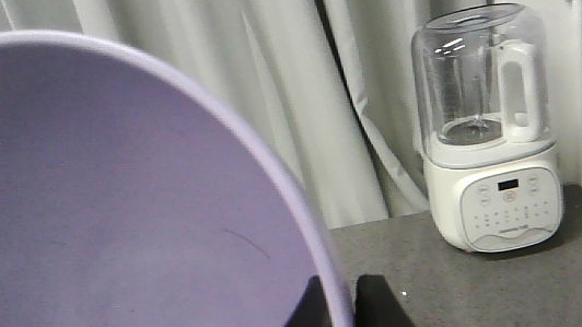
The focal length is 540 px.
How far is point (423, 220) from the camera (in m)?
1.025
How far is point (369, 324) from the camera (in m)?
0.094
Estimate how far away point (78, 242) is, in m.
0.163
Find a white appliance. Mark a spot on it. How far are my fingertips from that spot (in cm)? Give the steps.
Where the fingertips would meet: at (349, 312), depth ~ 12.0 cm
White appliance: at (489, 147), depth ~ 82.2 cm
Forward = object depth - fingertip depth = 82.2 - 12.0 = 70.2 cm
Right of the fingertips ~ 21.3 cm
Down from the fingertips ~ -7.6 cm
Straight-line distance = sqrt(forward**2 + right**2 + down**2) = sqrt(70.2**2 + 21.3**2 + (-7.6)**2) = 73.8 cm
